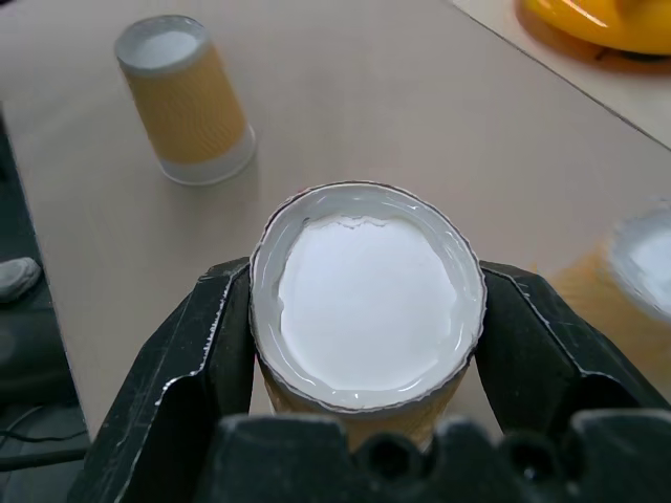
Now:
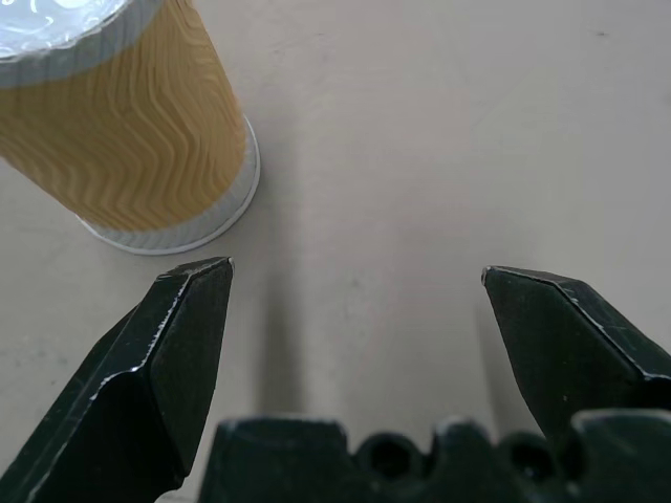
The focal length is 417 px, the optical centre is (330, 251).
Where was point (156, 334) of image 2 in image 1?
on the gripper
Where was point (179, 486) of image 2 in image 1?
on the gripper
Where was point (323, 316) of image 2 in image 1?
out of view
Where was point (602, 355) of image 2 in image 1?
on the gripper
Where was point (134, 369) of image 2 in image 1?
on the gripper
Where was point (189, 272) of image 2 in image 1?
on the gripper
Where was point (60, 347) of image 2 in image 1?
out of view
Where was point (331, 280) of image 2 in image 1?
out of view
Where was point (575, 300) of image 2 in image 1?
on the gripper
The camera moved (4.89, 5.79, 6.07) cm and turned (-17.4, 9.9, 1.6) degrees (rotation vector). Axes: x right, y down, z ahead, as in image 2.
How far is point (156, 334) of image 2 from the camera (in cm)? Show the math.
Same point in image 1: it moves with the camera, so can't triangulate
Estimated depth ~ 6.2 cm
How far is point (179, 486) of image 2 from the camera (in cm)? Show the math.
Same point in image 1: it moves with the camera, so can't triangulate
Estimated depth ~ 6.7 cm
